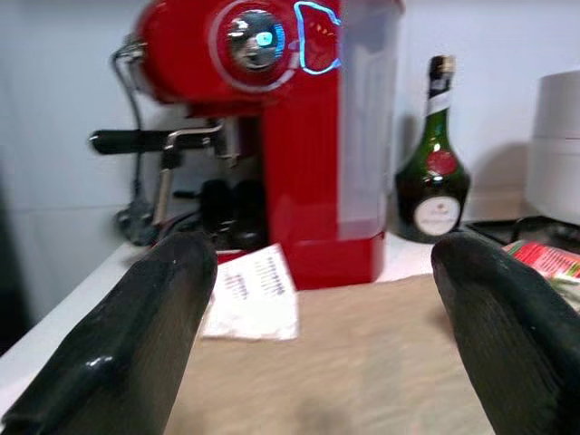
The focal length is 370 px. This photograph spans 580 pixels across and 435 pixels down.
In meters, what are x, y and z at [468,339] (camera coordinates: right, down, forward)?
(0.039, 0.027, 0.083)

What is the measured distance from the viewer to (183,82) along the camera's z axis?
0.318 meters

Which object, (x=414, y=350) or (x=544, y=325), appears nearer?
(x=544, y=325)

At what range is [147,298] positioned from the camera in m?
0.065

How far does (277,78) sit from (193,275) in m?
0.276

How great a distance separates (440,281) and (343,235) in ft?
0.912

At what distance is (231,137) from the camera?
15.92 inches

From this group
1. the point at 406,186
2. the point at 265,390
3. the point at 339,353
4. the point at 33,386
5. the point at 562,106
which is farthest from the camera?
the point at 406,186

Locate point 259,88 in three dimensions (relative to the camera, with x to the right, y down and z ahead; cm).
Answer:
(-3.0, -11.6, 32.6)

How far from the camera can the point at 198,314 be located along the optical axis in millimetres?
90

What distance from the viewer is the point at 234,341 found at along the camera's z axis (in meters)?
0.296

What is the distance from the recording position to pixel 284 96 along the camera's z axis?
33.2 cm

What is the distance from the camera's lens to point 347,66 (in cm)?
33.2

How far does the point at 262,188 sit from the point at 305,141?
0.221 feet

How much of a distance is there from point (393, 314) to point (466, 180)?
0.843ft

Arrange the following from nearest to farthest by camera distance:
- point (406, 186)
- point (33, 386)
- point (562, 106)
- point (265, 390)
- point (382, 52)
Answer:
point (33, 386) < point (265, 390) < point (382, 52) < point (562, 106) < point (406, 186)

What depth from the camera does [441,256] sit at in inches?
3.75

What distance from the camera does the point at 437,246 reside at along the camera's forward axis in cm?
10.0

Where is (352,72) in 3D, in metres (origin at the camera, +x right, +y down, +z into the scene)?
(0.054, -0.134, 0.335)

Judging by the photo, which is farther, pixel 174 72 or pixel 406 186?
pixel 406 186

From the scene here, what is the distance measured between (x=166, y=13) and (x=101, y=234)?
15.29 inches

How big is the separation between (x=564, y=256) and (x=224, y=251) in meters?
0.289
